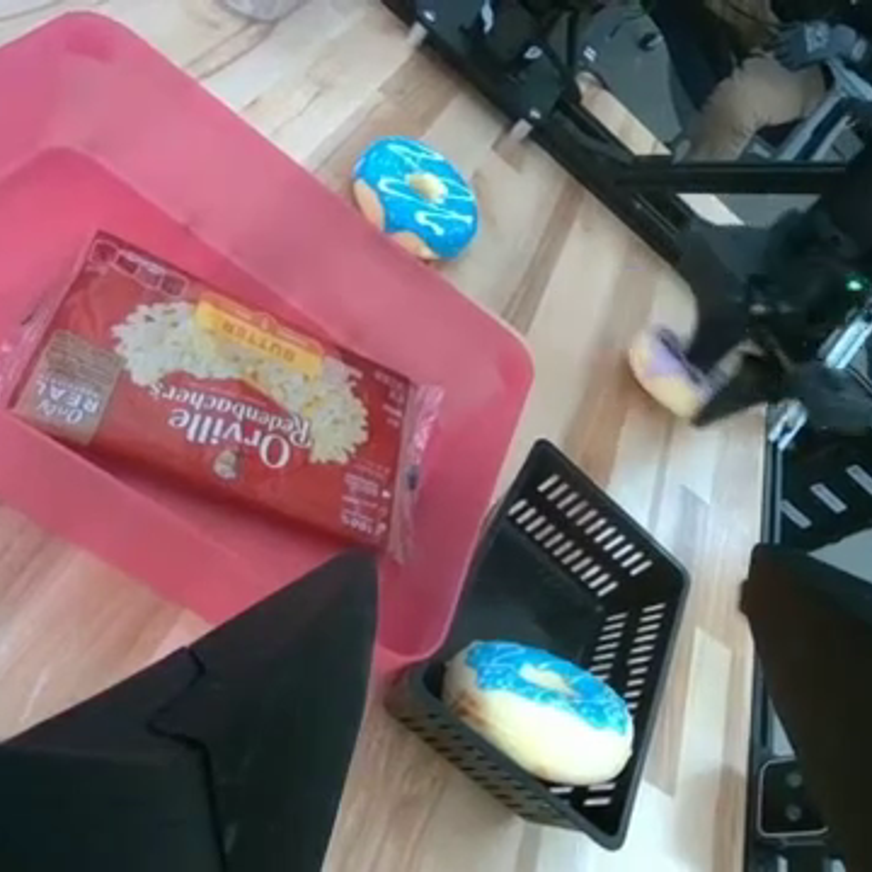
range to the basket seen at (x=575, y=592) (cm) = 43.7
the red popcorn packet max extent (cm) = 17.6
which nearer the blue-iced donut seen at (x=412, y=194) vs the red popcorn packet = red popcorn packet
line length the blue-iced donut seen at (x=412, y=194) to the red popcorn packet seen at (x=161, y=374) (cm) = 20.8
